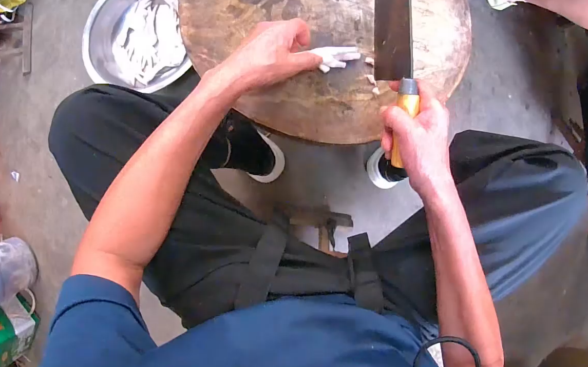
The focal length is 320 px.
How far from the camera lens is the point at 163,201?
0.927 feet

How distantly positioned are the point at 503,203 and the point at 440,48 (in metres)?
0.254

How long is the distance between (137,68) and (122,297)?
0.677 m

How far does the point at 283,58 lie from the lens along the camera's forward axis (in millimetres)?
325

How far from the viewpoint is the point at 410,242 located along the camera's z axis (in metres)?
0.428

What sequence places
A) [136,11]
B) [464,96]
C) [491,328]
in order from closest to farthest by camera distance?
[491,328] < [136,11] < [464,96]

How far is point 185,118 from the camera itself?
0.285m

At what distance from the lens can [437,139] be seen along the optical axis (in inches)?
11.75

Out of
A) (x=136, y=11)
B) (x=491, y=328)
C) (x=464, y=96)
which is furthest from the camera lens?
(x=464, y=96)

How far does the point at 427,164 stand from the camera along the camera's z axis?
299 millimetres

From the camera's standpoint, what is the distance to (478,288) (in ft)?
0.950

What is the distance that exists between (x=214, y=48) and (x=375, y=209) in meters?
0.549

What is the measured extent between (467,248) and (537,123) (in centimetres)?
80.5

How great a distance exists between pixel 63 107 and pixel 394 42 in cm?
38.4

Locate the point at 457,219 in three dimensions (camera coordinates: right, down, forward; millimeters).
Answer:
(171, 37, 298)

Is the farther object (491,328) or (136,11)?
(136,11)

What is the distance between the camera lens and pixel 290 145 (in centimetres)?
77.5

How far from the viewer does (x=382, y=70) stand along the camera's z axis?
36.8 centimetres

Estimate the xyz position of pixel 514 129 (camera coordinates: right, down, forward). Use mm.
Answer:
(661, -165, 768)

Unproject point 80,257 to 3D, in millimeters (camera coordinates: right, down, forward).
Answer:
(-195, 67, 235)

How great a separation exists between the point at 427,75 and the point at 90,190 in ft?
1.524
